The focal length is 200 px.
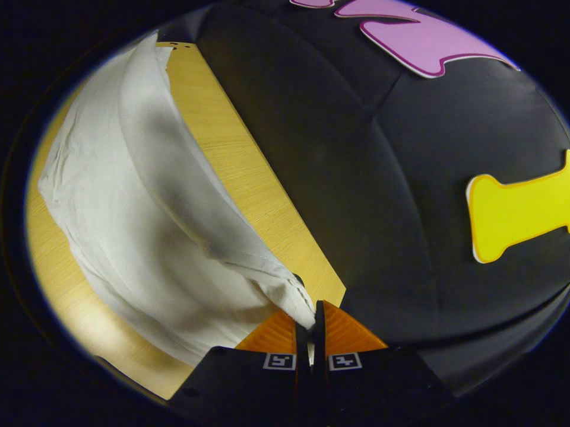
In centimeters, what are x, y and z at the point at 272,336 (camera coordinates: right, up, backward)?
(-0.9, -7.5, -8.3)

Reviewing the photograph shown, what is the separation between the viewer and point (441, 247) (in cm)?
24.0

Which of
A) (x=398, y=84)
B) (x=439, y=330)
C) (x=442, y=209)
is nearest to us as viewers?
(x=398, y=84)

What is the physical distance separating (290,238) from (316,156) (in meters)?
0.17

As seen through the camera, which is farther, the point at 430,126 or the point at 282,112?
the point at 282,112

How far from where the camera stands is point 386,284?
0.35m

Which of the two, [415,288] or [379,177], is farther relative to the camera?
[415,288]

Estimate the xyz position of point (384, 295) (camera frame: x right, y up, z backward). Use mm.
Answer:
(233, -223, -372)

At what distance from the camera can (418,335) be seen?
0.28m

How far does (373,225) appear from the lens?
305mm

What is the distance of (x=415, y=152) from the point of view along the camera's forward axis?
203 mm

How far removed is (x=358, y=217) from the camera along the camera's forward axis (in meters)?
0.32

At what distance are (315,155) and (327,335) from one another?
0.957ft

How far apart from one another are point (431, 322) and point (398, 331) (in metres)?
0.09

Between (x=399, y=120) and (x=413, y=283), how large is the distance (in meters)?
0.35

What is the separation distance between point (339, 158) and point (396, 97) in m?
0.14

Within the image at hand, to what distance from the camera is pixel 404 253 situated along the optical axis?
293 mm

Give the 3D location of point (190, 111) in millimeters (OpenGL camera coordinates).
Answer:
(-185, 216, -279)

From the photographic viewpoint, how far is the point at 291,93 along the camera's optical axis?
262 millimetres

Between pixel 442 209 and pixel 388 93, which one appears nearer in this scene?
pixel 388 93

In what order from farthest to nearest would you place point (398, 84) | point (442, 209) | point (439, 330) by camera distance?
point (439, 330)
point (442, 209)
point (398, 84)

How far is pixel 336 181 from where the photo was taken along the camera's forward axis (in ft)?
1.01

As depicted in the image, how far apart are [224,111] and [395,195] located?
1.300 ft
